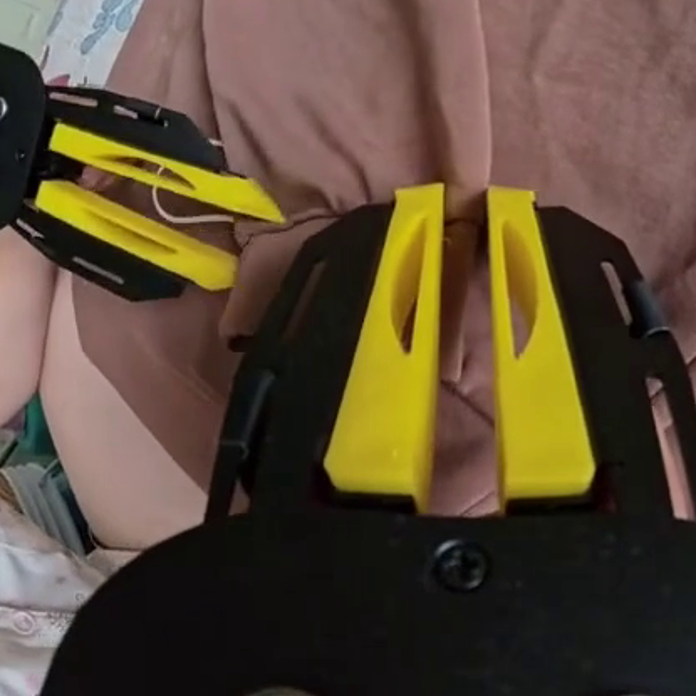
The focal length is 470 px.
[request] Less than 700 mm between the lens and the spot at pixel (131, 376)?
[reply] Yes
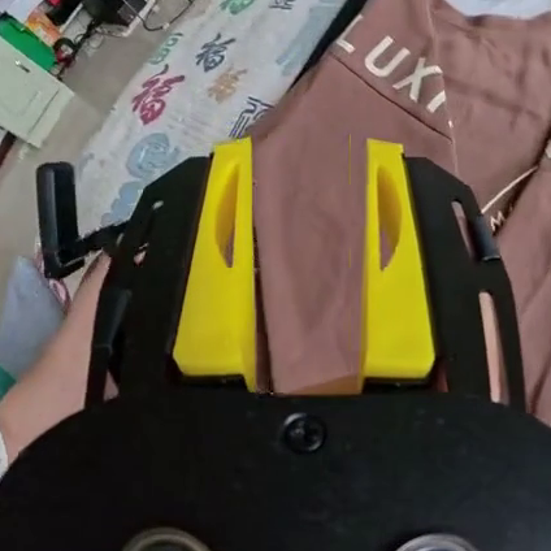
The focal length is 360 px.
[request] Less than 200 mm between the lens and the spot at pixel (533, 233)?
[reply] No
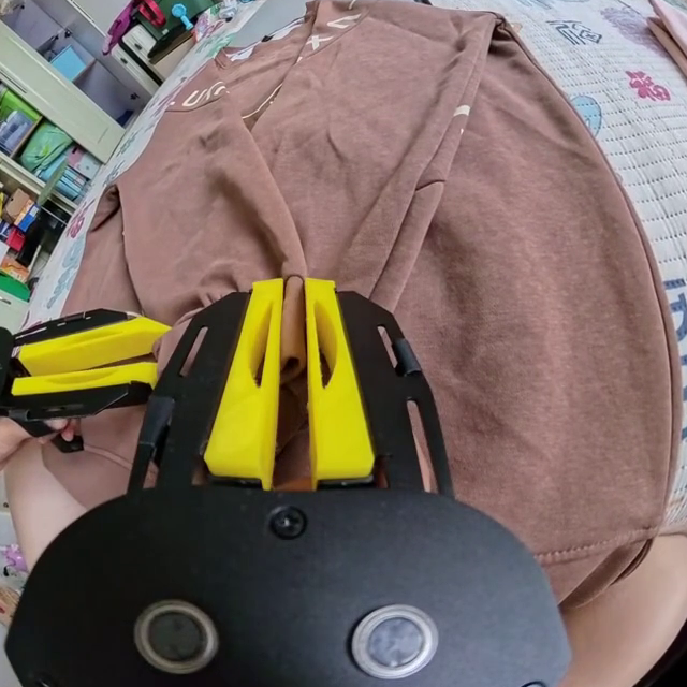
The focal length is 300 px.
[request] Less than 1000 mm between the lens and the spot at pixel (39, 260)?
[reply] No
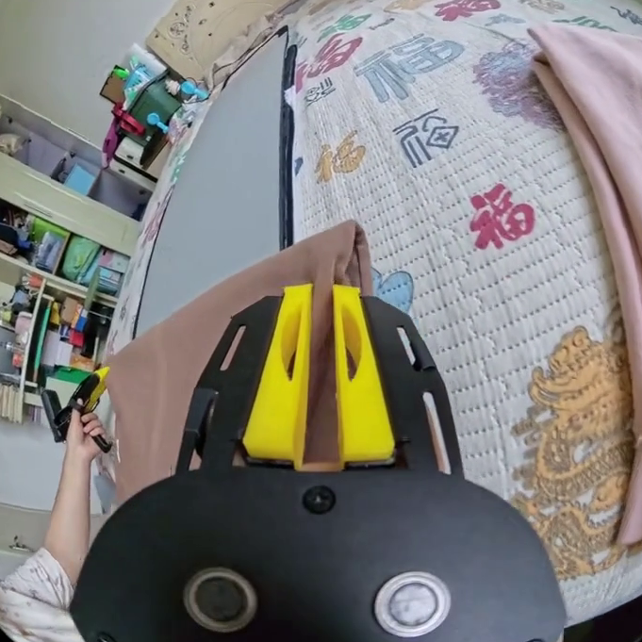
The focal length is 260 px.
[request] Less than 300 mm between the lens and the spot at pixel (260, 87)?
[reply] No
